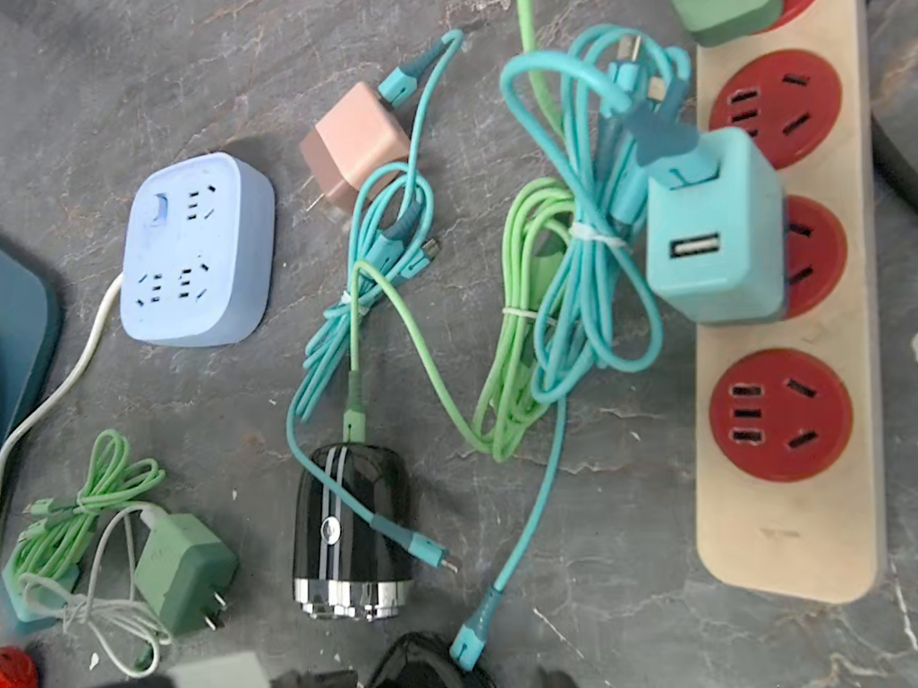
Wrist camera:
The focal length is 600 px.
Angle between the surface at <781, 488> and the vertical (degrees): 79 deg
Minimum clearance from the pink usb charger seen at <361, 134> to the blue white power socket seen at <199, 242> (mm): 35 mm
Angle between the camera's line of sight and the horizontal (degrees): 61 deg
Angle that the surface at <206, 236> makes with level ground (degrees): 1 deg
